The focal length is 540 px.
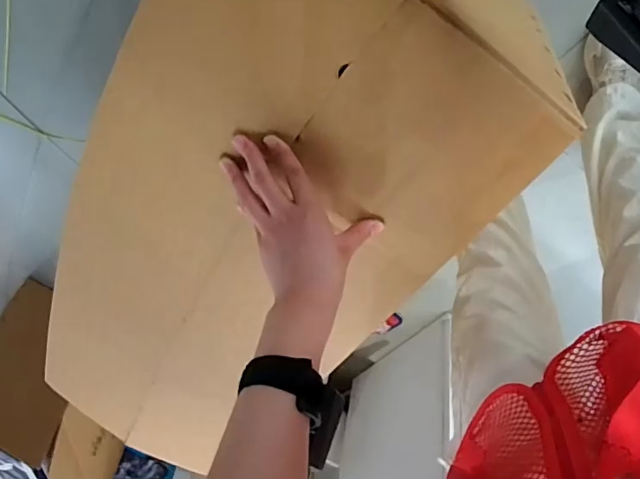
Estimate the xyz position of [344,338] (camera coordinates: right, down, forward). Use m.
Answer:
(0.023, 0.103, 0.554)

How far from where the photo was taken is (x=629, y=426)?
0.989 ft

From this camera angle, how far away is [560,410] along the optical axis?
1.254ft

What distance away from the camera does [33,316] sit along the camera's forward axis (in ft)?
4.887

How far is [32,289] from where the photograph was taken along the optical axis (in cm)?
141.9

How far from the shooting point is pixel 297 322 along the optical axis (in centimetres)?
39.2

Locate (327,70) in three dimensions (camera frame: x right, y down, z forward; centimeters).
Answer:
(0.2, -12.6, 39.1)

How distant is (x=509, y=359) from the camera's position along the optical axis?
0.576m

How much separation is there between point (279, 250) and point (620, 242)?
1.409ft

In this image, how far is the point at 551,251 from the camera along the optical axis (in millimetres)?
1289

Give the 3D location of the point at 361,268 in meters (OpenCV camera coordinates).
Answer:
(0.039, 0.027, 0.507)

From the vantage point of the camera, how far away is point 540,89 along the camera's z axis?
1.176 feet

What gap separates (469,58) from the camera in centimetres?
35.4
